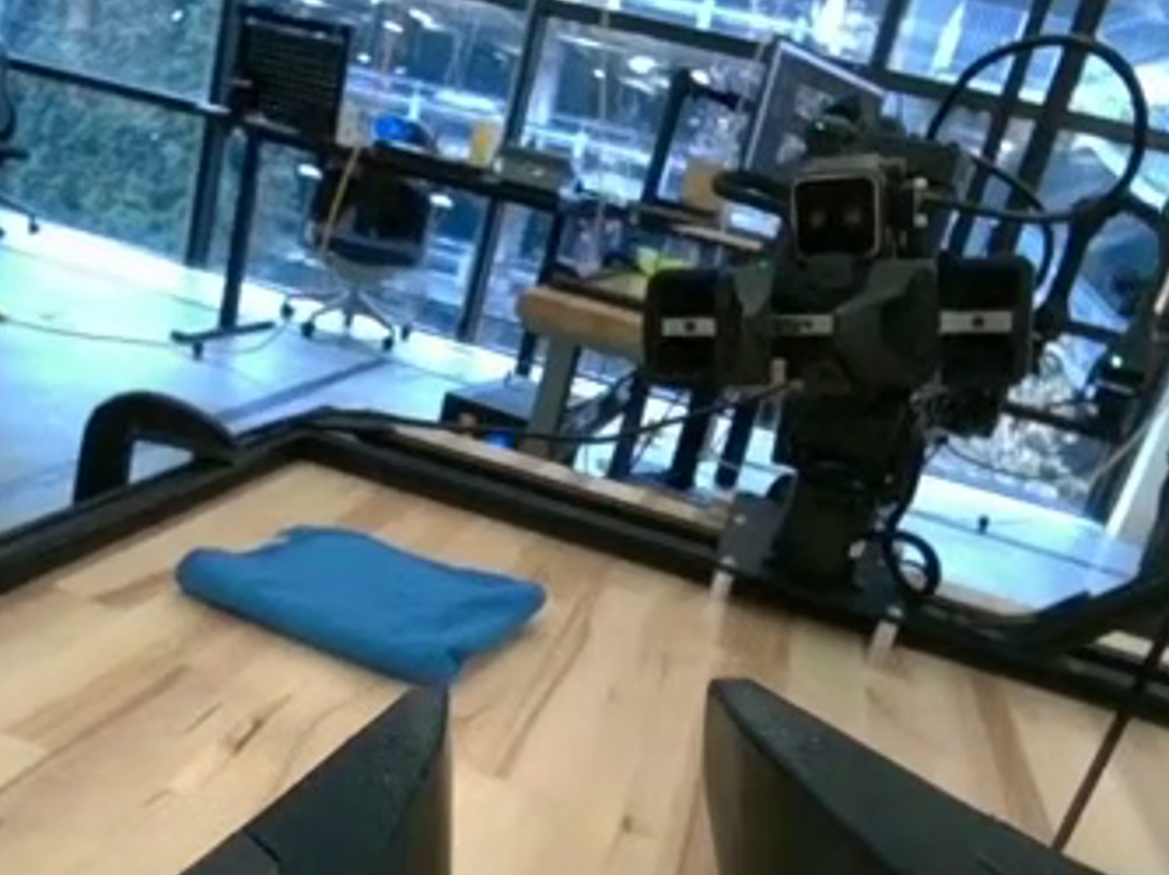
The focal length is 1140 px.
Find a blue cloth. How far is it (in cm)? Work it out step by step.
Pixel: (407, 614)
Endpoints: (194, 553), (503, 641)
Apparent span = √((503 − 194)² + (641 − 553)²) = 321 px
Physical span ≈ 16.2 cm
Depth = focal length × physical span ÷ apparent span = 1140 × 16.2 ÷ 321 = 57.5 cm
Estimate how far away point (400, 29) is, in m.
4.158
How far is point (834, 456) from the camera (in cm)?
72.4
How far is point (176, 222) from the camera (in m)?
4.733
